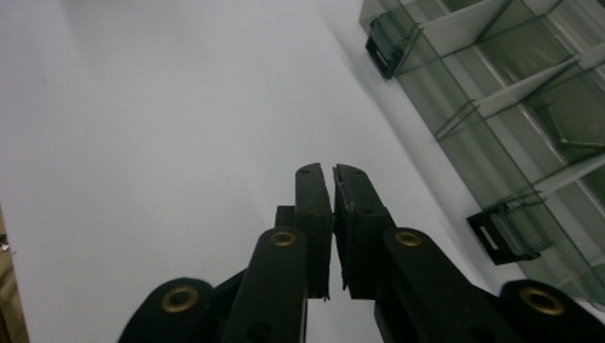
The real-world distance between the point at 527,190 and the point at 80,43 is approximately 26.1 centimetres.
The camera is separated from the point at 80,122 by 17.8 centimetres.
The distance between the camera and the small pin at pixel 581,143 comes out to 16.8 centimetres.
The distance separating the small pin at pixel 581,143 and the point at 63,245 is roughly 27.9 centimetres.
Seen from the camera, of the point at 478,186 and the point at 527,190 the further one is the point at 478,186.
